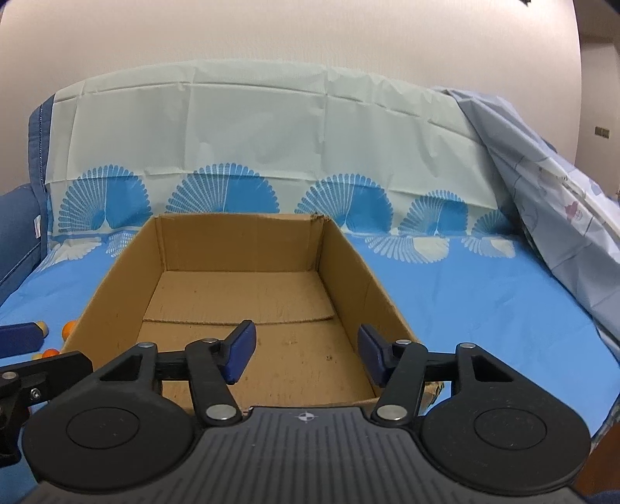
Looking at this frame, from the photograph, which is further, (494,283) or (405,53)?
(405,53)

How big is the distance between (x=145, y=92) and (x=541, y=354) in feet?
3.18

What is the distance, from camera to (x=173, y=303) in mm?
385

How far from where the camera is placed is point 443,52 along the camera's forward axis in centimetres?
74.9

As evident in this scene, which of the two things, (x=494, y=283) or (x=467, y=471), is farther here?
(x=494, y=283)

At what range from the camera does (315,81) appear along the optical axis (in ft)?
2.01

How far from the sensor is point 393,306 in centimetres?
25.2

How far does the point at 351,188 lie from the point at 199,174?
0.36 m

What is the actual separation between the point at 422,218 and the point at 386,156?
0.676ft

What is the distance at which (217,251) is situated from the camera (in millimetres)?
456

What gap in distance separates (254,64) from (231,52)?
0.16m

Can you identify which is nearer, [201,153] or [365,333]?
[365,333]

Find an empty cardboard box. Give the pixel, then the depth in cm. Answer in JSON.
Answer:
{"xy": [116, 279], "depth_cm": 27.2}

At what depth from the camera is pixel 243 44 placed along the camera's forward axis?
25.04 inches

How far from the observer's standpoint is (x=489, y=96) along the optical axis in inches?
31.84

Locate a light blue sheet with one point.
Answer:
[562, 202]

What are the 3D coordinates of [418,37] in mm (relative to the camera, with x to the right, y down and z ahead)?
(381, -760, 715)

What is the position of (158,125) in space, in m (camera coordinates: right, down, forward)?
(-0.338, -0.308, 0.548)

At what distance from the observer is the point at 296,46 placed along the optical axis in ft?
2.20
